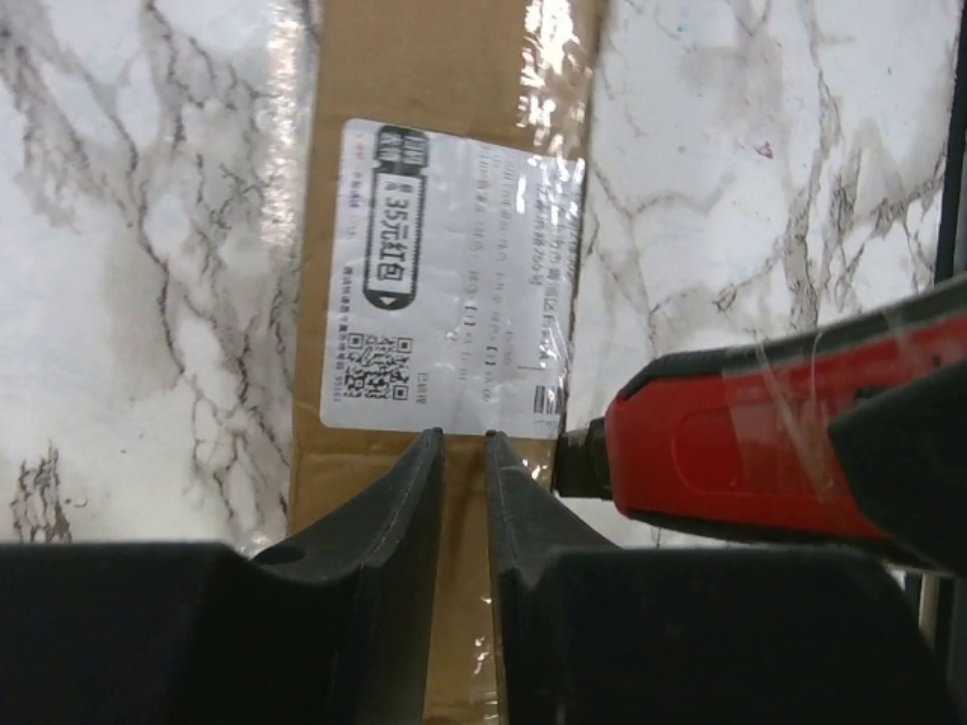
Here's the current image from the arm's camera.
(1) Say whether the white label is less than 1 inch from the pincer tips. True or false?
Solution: False.
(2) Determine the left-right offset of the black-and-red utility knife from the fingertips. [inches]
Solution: 1.7 right
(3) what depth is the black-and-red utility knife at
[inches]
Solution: 3.8
